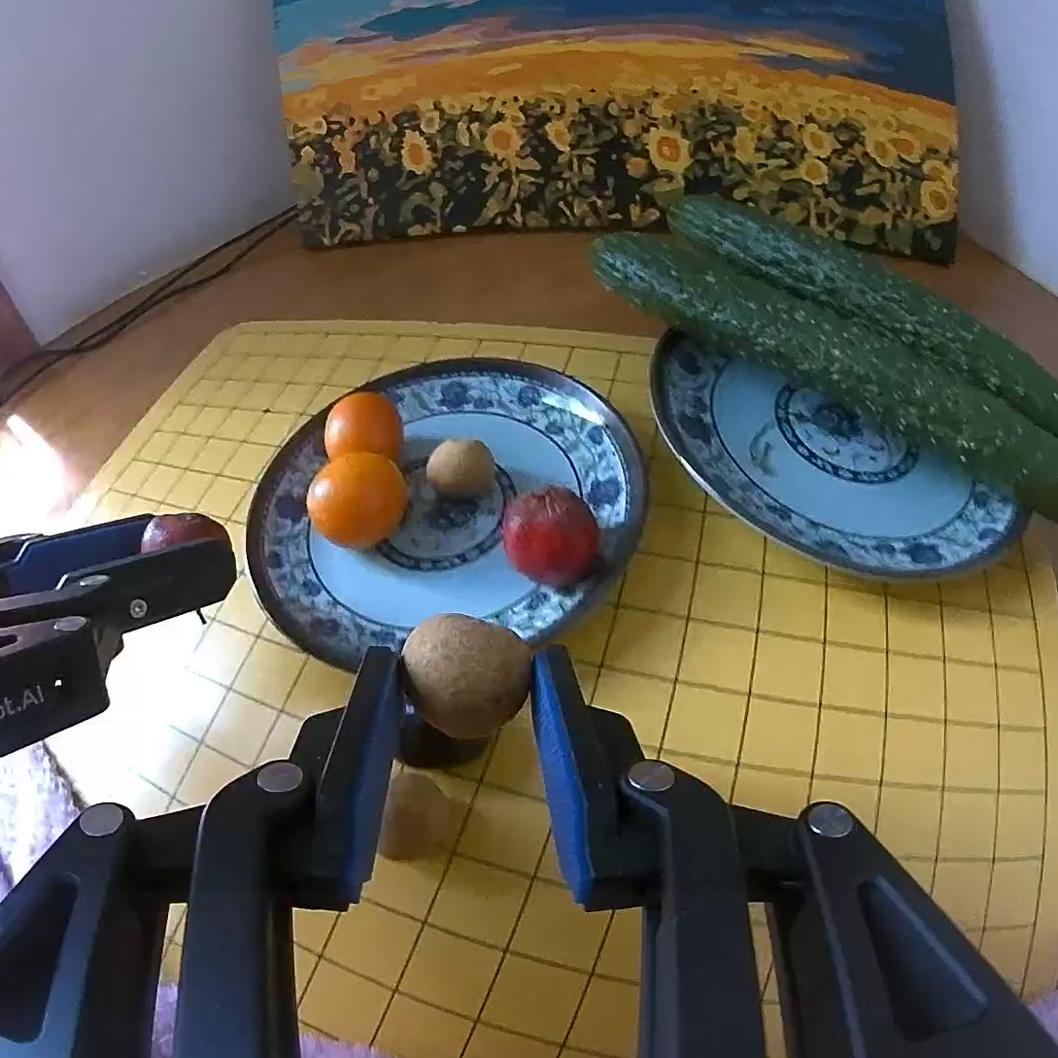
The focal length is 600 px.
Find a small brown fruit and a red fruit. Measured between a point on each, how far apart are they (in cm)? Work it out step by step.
Small brown fruit: at (460, 467), depth ≈ 20.8 cm
Red fruit: at (549, 535), depth ≈ 17.3 cm
Offset across the image ≈ 3.5 cm
Depth offset = 20.8 − 17.3 = 3.5 cm
Straight-line distance = √(offset across the image² + depth offset²) = √(3.5² + 3.5²) = 4.9 cm
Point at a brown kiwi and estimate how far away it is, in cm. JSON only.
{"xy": [466, 676], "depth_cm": 11.0}
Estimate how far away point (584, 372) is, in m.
0.264
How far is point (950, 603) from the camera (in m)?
0.158
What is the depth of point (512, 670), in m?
0.112
